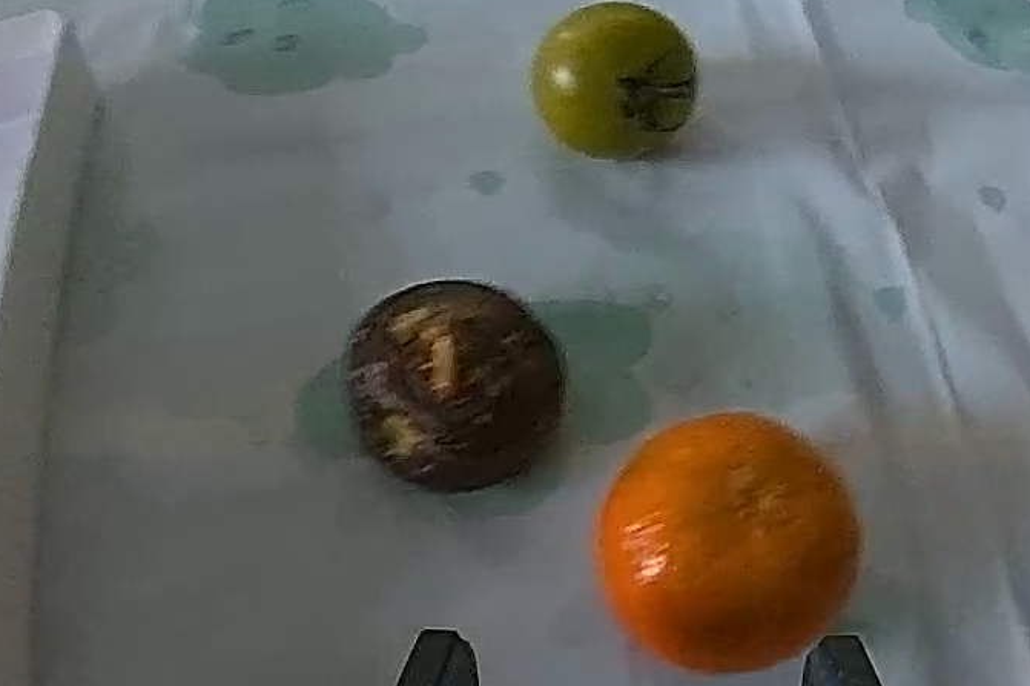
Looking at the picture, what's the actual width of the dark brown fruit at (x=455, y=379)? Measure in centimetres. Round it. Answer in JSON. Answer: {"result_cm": 4}
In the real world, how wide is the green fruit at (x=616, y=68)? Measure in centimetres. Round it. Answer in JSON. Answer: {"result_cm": 4}
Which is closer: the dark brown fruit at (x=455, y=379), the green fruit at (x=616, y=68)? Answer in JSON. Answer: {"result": "dark brown fruit"}
